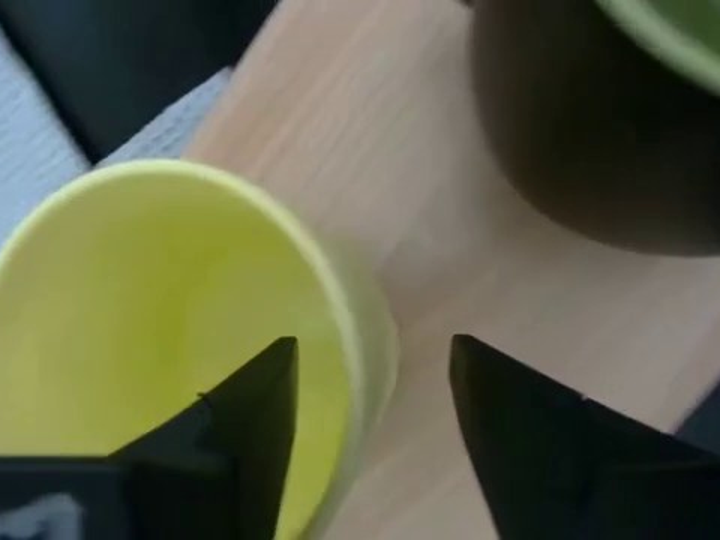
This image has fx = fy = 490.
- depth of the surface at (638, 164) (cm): 8
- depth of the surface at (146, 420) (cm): 14
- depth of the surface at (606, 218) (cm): 11
